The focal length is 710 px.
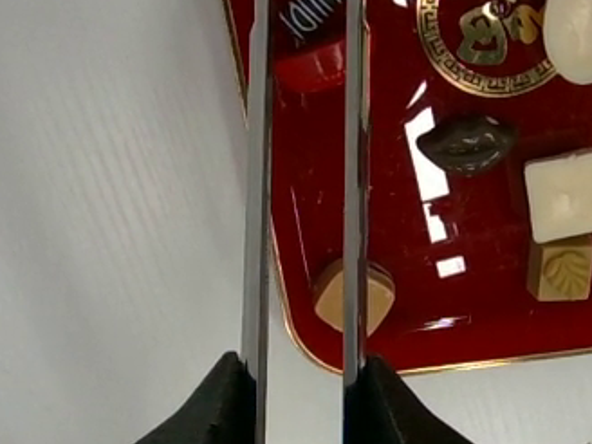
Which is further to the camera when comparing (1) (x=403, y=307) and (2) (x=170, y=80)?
(1) (x=403, y=307)

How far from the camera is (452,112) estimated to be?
0.24m

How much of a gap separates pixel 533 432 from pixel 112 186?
19.2cm

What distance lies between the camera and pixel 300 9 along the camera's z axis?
0.22 m

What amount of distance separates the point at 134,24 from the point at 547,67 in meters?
0.14

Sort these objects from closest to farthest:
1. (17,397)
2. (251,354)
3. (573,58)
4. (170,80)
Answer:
(251,354), (573,58), (170,80), (17,397)

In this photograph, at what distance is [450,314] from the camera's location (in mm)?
264

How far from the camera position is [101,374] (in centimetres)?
28.4

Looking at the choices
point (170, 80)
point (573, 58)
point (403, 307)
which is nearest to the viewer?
point (573, 58)

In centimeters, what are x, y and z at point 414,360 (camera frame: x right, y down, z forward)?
(4.3, 5.1, 25.5)

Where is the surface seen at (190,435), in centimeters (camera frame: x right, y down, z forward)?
(-1.5, 3.0, 9.9)

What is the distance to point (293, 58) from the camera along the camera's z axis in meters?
0.23

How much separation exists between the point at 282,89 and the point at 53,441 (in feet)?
0.59

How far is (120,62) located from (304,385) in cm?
13.9

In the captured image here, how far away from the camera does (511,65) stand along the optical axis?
0.765 feet

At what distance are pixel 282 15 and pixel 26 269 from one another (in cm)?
13.5

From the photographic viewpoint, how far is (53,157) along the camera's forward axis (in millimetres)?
255

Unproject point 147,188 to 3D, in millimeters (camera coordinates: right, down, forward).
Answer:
(-53, -11, 257)

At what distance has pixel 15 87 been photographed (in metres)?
0.25

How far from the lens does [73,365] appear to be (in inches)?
11.16

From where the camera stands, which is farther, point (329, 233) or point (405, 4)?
point (329, 233)

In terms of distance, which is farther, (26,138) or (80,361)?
(80,361)

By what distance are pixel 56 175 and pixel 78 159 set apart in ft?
0.03
